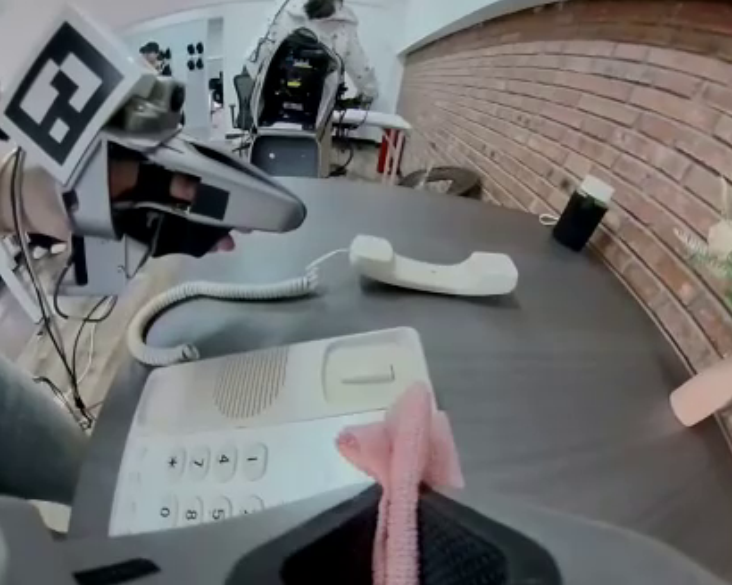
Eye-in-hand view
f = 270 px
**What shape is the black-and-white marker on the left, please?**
Square

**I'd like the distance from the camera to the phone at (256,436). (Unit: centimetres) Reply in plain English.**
The phone at (256,436) is at a depth of 13.1 centimeters.

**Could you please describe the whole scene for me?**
A white corded telephone sits on a dark tabletop with its handset off the base, while a gripper in the foreground holds a pink cloth. Another gripper with a black-and-white square marker reaches in from the left. A brick wall runs along the right side, and there is a white table and other equipment in the background.

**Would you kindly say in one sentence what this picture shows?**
The picture shows a gripper holding a pink cloth over a white corded telephone on a dark table beside a brick wall.

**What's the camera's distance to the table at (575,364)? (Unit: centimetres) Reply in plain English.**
The distance between the lens and the table at (575,364) is 25.1 centimeters.

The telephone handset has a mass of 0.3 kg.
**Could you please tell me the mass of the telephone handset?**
0.3 kg

